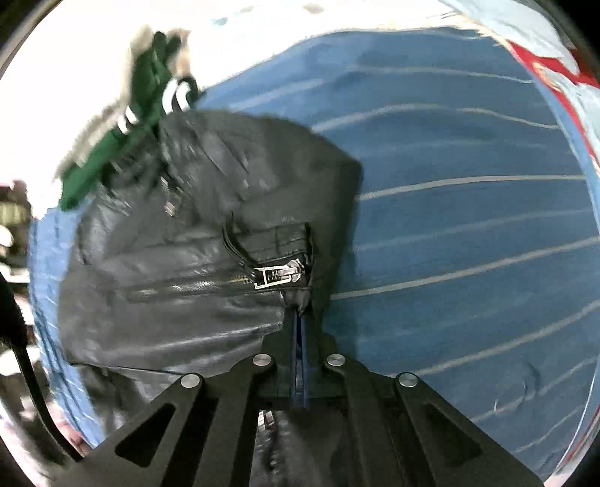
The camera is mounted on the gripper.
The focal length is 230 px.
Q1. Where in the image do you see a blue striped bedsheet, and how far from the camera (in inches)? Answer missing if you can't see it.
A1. <469, 210>, 5 inches

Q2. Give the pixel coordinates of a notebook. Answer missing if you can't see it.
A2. missing

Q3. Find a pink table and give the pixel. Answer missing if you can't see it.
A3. missing

